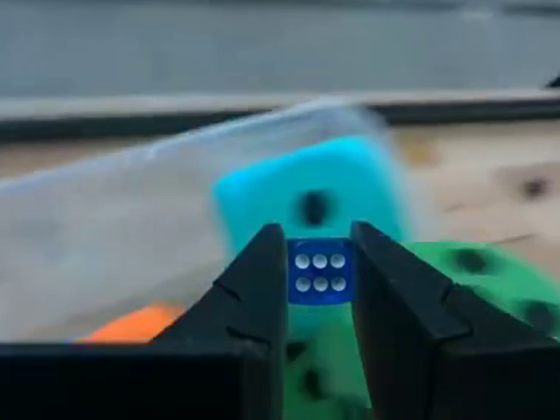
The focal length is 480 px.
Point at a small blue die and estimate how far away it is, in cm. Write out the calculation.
Position in the image: (320, 256)
Endpoints: (320, 238), (320, 304)
Apparent size = 304 - 238 = 66 px
Physical size: about 1.3 cm
Distance from the camera = focal length * physical size / apparent size = 480 * 1.3 / 66 = 9.5 cm
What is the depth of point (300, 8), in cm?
187.7
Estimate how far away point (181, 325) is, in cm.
6.2
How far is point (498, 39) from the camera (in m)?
2.10
